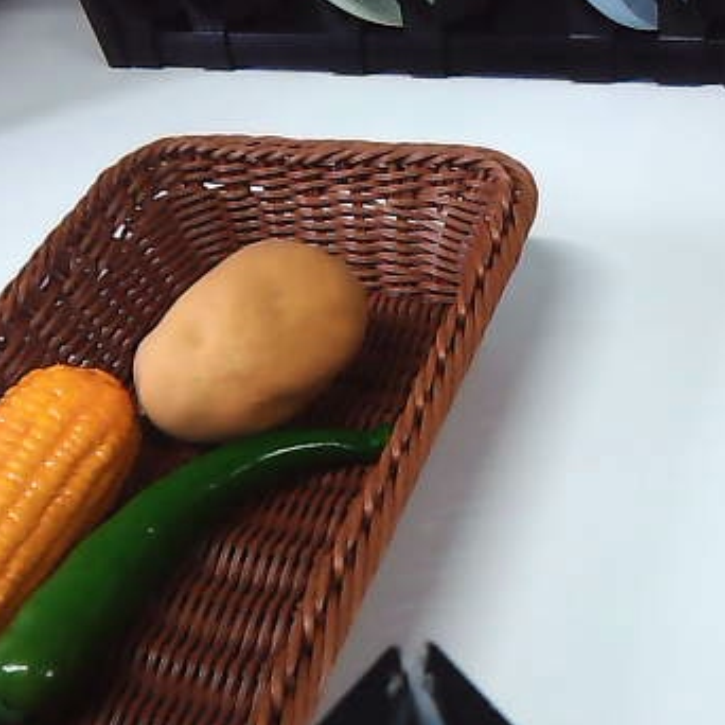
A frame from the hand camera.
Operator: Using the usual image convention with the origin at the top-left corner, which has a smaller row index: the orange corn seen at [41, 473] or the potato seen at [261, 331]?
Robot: The potato
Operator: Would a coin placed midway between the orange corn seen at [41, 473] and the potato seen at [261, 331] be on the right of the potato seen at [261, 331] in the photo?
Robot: No
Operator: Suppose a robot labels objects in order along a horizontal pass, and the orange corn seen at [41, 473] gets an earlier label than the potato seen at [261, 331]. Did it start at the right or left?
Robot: Left
